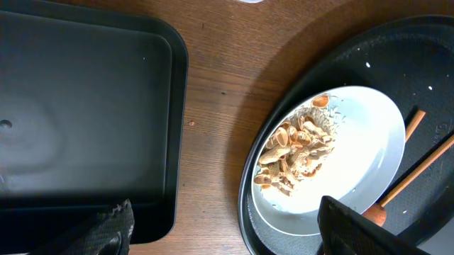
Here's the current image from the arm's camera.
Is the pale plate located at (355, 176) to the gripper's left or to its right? right
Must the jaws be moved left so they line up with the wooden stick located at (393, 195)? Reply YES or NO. NO
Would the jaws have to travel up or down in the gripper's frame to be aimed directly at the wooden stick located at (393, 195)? down
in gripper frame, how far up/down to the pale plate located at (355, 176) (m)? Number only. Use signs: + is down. 0.111
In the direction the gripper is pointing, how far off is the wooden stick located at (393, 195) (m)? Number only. 0.177
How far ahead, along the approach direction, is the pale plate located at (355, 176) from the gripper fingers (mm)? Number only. 165
